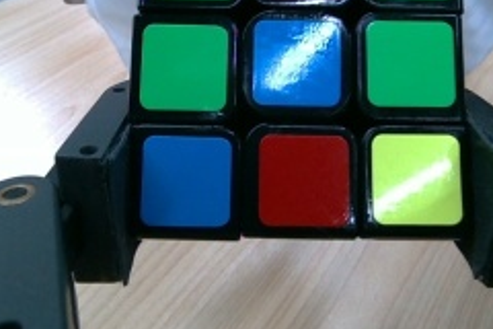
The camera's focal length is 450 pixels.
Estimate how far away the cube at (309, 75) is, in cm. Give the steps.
Real span ≈ 6.1 cm
Opposite edges: (132, 75), (461, 75)
Span in pixels = 461 - 132 = 329 px
Depth = focal length × real span / span in pixels = 450 × 6.1 / 329 = 8.3 cm
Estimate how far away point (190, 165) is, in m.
0.08
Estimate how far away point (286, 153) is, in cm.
8.1
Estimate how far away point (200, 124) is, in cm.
8.3
